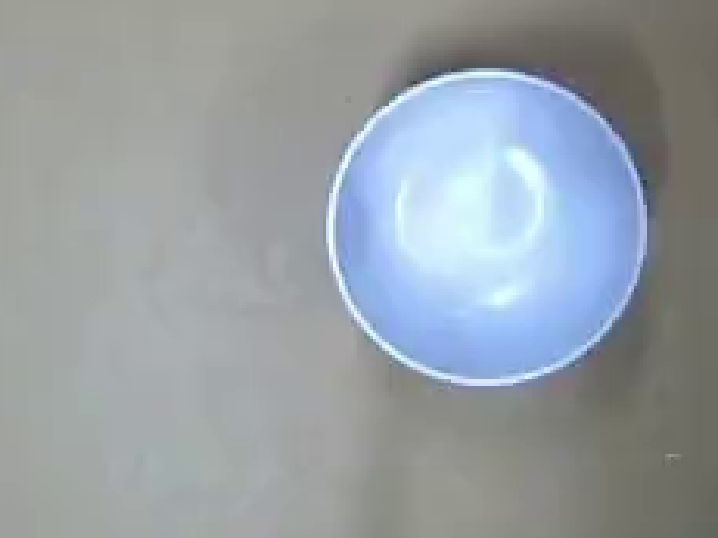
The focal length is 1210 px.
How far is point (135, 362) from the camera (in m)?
0.580
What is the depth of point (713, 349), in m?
0.575
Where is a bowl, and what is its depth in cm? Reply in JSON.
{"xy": [489, 228], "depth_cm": 55.4}
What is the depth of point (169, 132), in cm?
56.3
